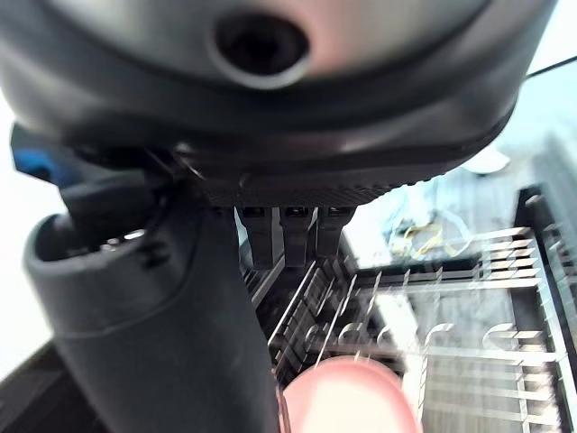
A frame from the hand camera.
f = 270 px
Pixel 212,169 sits 6.1 cm from the camera.
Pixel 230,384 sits 6.8 cm from the camera.
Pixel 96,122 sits 4.8 cm from the camera.
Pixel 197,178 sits 6.6 cm from the camera.
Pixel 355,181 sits 6.8 cm from the camera.
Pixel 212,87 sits 4.5 cm from the camera.
